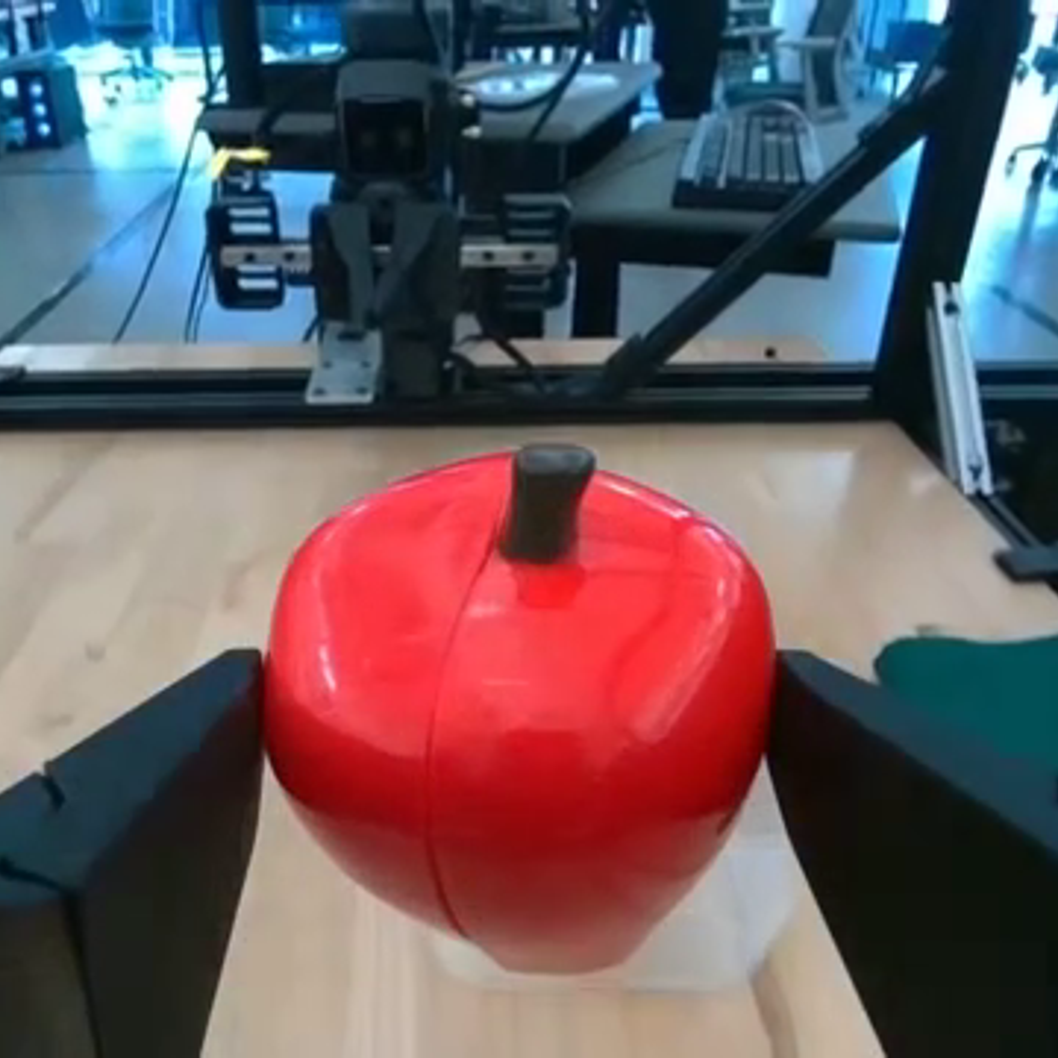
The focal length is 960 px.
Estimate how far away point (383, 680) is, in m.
0.091
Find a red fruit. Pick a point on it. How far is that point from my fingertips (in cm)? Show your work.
Where the fingertips would meet: pixel (531, 704), depth: about 11.0 cm
Red fruit: pixel (524, 659), depth: about 9.0 cm
Ahead = object depth - fingertip depth = 9.0 - 11.0 = -2.0 cm
Right of the fingertips: about -0.2 cm
Down from the fingertips: about -0.8 cm
Straight-line distance = sqrt(ahead^2 + right^2 + down^2) = sqrt((-2.0)^2 + (-0.2)^2 + (-0.8)^2) = 2.2 cm
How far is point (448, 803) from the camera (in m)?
0.088
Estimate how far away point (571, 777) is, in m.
0.087
